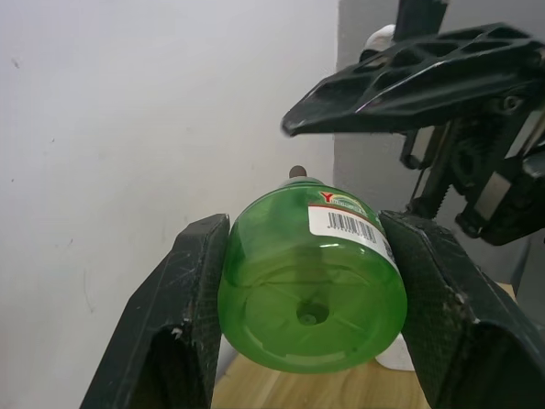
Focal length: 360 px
The distance from the camera to the spot at column 198, row 359 is 66 millimeters.
In this image, the depth of the bottle near column 312, row 278 is roughly 75 millimeters.
The spot at column 30, row 75 has a depth from the camera of 171 millimeters.
In camera coordinates, the spot at column 278, row 292 has a depth of 78 millimeters.
